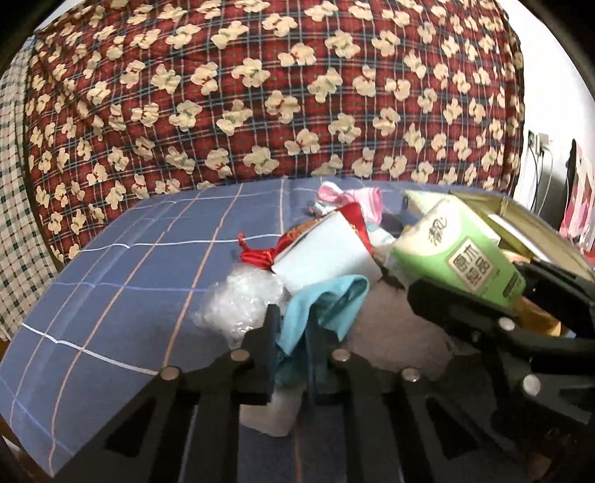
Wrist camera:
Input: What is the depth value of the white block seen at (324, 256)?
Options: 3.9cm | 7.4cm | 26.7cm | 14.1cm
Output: 14.1cm
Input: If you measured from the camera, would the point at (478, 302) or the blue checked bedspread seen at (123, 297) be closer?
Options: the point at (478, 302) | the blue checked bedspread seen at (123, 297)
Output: the point at (478, 302)
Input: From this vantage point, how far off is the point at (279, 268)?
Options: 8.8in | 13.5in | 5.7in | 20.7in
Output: 5.7in
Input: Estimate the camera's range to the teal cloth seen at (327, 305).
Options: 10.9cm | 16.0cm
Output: 10.9cm
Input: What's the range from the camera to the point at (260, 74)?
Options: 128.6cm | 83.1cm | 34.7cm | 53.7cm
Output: 34.7cm
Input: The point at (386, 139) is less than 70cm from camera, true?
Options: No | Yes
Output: Yes
